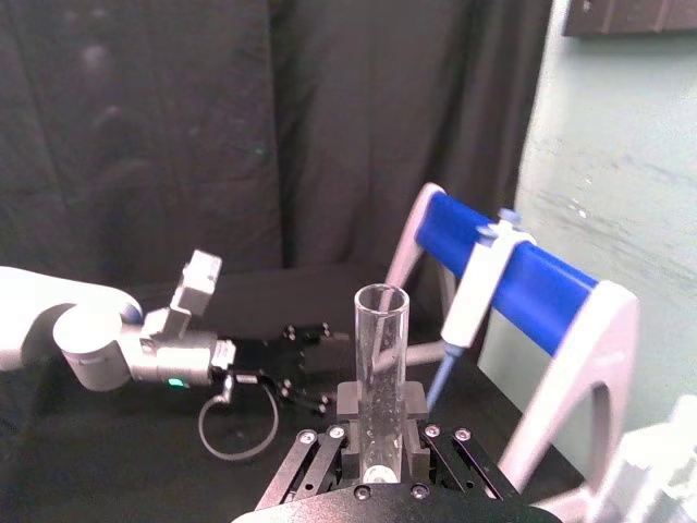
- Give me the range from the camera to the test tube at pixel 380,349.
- It's 5.0 in away.
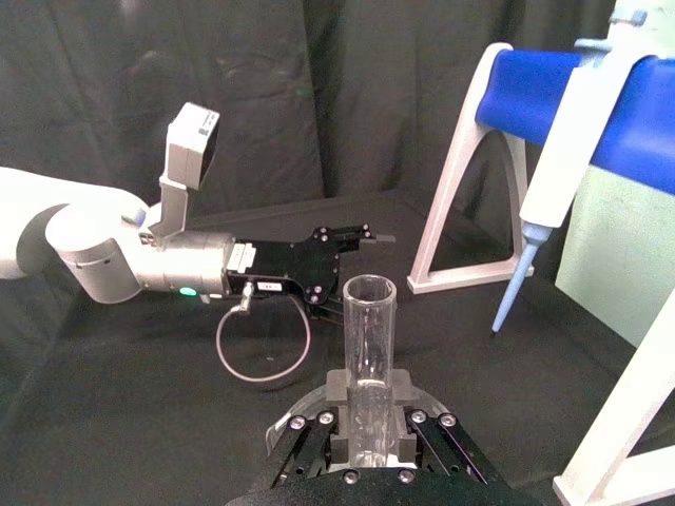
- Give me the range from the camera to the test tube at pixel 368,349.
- It's 5.2 in away.
